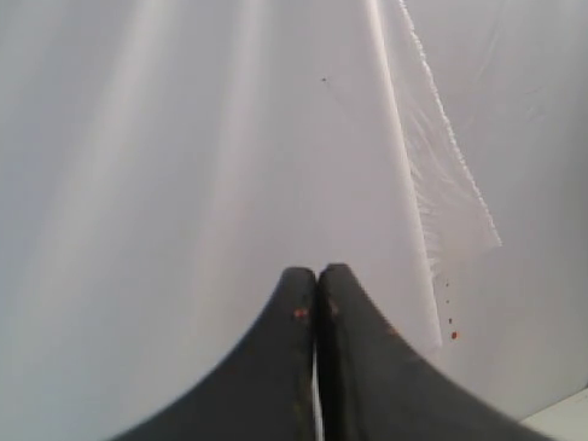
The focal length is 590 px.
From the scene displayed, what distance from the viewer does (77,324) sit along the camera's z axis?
49.6 centimetres

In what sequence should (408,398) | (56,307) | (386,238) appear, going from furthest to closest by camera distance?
(386,238) > (56,307) > (408,398)

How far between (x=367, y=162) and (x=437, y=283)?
0.205 m

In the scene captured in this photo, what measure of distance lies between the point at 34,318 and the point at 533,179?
0.588m

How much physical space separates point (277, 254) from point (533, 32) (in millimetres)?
447

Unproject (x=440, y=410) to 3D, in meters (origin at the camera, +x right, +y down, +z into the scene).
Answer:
(0.017, 0.021, 0.070)

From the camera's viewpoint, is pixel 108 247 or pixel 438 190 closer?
pixel 108 247

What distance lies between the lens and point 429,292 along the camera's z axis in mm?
645

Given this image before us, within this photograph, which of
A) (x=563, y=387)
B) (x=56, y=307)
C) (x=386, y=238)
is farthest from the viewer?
(x=563, y=387)

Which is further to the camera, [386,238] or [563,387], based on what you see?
[563,387]

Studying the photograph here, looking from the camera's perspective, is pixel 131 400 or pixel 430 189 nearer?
pixel 131 400

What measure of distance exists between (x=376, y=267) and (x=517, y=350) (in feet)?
0.897

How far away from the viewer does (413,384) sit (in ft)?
0.249

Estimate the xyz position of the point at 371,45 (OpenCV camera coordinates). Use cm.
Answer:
(7.8, -17.7, 58.9)

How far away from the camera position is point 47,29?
45.2 centimetres

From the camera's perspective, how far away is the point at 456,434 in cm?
6.4

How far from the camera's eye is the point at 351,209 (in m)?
0.595

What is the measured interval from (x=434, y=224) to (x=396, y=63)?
19.3 cm

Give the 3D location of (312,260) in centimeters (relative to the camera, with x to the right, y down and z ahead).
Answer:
(1.8, 3.9, 58.3)

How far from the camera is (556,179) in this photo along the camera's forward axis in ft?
2.507

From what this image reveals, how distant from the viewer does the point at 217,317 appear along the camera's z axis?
0.546m

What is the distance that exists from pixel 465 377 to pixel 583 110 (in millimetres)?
378

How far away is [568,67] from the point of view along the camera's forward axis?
75.5 centimetres
